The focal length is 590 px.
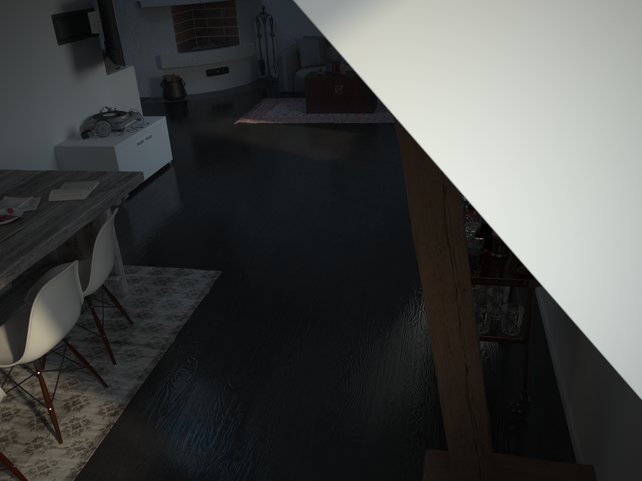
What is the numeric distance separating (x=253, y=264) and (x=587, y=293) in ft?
11.1

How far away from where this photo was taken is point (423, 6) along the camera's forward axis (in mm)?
742

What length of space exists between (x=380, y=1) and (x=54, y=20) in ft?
17.8

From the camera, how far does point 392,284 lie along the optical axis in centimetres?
378

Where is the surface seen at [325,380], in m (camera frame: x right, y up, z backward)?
(0.02, -0.71, -2.97)

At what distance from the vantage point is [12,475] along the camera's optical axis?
2.50m

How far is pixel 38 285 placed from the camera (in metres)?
3.15

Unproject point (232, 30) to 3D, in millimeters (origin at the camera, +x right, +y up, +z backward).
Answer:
(-1486, 3513, -9816)

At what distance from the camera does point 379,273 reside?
3.93 m

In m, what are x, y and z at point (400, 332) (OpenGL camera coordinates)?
(0.45, -0.52, -3.31)

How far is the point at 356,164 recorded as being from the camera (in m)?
5.97

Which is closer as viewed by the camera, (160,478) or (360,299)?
(160,478)

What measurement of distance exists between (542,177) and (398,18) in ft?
0.94

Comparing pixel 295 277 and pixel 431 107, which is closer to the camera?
pixel 431 107

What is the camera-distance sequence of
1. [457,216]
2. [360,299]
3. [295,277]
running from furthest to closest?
[295,277], [360,299], [457,216]

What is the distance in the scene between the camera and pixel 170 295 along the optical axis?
3785 mm

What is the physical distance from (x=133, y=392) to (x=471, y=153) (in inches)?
101

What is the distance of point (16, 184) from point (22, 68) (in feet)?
6.07

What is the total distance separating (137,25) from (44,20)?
4.36 metres

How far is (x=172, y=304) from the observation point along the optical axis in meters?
3.69

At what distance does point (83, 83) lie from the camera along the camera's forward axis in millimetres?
5732

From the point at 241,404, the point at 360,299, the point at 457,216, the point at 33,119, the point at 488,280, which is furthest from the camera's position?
the point at 33,119

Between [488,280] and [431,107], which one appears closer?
[431,107]
